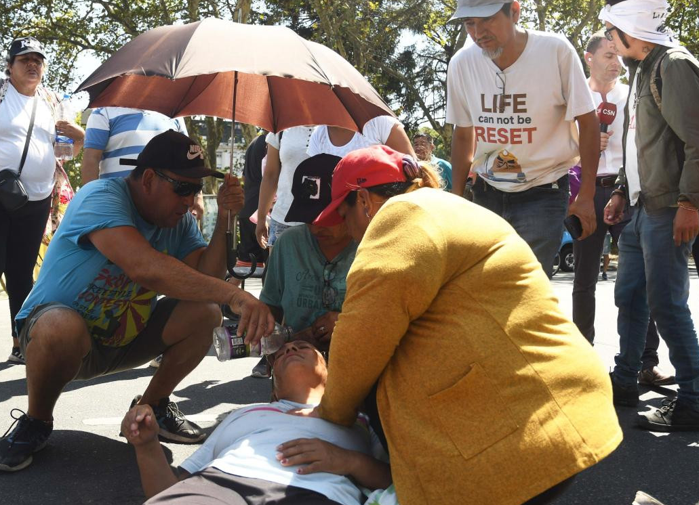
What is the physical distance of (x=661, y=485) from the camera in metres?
3.35

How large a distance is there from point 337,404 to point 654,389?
327cm

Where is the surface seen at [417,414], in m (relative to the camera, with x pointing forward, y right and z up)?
(2.16, 0.18, -0.43)

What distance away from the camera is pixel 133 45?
3.66m

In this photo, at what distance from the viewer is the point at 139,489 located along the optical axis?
10.9ft

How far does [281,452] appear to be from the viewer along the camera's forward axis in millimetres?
2420

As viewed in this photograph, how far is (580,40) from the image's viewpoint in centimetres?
2627

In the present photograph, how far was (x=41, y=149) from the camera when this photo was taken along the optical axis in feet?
18.8

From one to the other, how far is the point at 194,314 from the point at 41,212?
2486 millimetres

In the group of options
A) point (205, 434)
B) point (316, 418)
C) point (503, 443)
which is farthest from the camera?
point (205, 434)

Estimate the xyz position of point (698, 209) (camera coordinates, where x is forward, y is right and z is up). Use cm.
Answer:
(380, 165, 20)

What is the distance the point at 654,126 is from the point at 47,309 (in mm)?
3000

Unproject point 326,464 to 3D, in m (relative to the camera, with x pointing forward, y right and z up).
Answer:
(2.39, -0.07, -0.63)

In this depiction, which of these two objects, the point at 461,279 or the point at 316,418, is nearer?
the point at 461,279

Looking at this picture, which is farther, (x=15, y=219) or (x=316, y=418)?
(x=15, y=219)

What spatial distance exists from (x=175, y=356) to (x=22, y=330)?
679 millimetres

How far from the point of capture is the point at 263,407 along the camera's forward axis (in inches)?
109

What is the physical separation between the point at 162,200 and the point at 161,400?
3.24 feet

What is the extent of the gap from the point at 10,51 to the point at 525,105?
3657mm

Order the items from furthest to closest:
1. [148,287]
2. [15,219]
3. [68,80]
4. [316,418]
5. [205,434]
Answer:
[68,80]
[15,219]
[205,434]
[148,287]
[316,418]

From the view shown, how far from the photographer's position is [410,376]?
2180mm

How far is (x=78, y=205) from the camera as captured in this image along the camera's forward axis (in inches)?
139
